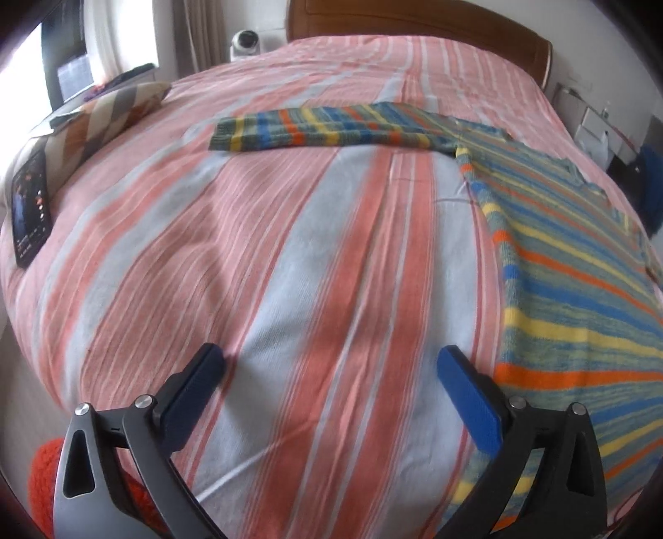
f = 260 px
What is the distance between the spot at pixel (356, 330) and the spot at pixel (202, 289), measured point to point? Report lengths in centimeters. about 7.6 cm
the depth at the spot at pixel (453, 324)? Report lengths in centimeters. about 10.7 cm
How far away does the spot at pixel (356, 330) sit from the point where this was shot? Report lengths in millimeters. about 106 mm
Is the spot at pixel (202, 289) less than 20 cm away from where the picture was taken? yes
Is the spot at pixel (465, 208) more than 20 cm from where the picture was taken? no
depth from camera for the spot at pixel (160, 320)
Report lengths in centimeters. about 10.3 cm
